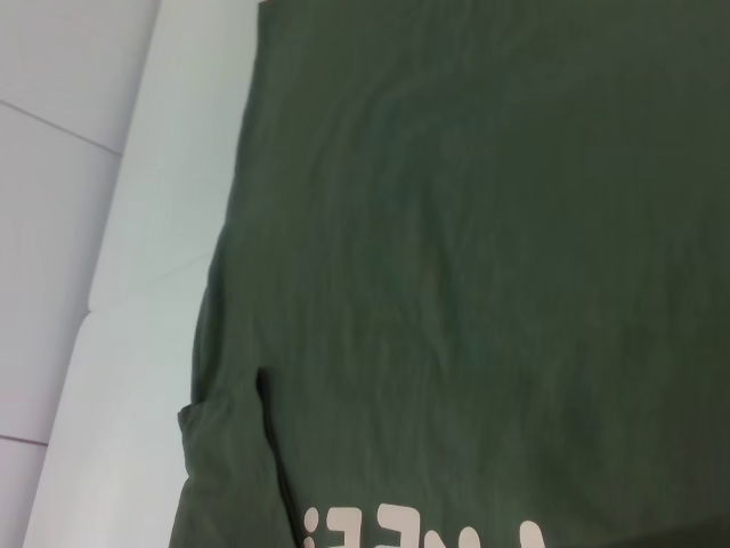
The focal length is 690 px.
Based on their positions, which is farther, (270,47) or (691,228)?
(270,47)

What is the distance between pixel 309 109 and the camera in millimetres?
562

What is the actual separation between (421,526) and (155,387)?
0.368 metres

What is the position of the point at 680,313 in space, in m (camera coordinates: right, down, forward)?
(0.120, 0.014, 0.271)

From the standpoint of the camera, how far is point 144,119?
2.980 feet

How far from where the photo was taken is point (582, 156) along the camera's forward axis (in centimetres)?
33.4

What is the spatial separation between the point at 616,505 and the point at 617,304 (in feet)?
0.266

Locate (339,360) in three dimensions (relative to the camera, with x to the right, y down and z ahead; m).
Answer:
(-0.020, 0.051, 0.425)

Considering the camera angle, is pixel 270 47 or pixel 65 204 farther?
pixel 65 204

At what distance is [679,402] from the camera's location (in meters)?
0.260

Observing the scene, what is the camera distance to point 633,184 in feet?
1.008

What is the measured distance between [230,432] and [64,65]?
0.651 metres

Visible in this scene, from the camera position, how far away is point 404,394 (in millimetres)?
373

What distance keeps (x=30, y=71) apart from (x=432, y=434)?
78.8 cm

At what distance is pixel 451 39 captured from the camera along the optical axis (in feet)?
1.469

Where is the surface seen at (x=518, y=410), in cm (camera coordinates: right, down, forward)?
(6.6, 6.0, 31.3)

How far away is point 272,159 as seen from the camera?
1.919 ft

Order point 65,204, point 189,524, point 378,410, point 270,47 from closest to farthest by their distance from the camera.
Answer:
1. point 378,410
2. point 189,524
3. point 270,47
4. point 65,204

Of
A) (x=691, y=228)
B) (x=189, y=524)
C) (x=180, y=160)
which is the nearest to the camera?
(x=691, y=228)

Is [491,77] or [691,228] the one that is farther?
[491,77]

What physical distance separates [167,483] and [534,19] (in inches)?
17.09

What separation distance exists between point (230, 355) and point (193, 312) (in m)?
0.111

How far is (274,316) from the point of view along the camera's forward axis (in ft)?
1.639
